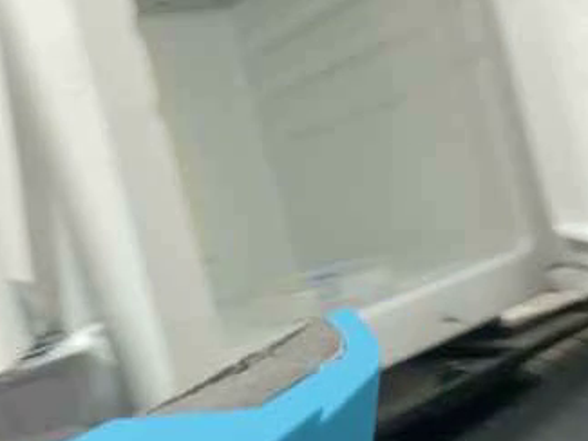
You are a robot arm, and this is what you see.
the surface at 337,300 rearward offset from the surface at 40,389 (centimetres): 18.0
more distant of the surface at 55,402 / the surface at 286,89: surface at 286,89
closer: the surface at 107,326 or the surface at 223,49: surface at 107,326
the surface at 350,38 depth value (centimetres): 64.7
